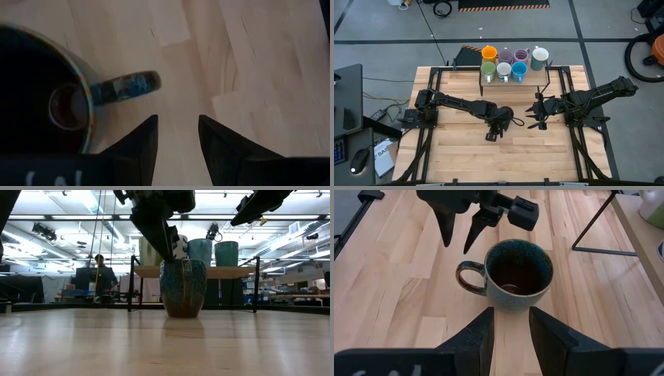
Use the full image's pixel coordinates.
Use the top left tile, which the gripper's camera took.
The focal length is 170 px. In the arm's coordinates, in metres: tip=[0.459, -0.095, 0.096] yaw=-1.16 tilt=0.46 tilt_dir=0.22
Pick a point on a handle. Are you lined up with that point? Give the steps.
Handle: pixel (126, 86)
Where the gripper would land: (167, 118)
Gap right in the image ≈ -0.035 m
Gap up in the image ≈ 0.023 m
Image right, in the arm's axes = (cos(yaw), sin(yaw)) = (cos(-1.16), sin(-1.16)) = (0.399, -0.917)
Image up, in the arm's axes = (-sin(yaw), cos(yaw)) = (0.917, 0.399)
Move = gap right * image right + gap up * image up = -0.035 * (0.399, -0.917) + 0.023 * (0.917, 0.399) = (0.007, 0.041) m
Goal = tip + move = (0.459, -0.095) + (0.007, 0.041) = (0.466, -0.054) m
Distance to move = sqrt(0.007^2 + 0.041^2) = 0.042 m
Lined up (within 0.02 m)? 0.042 >= 0.02, so no
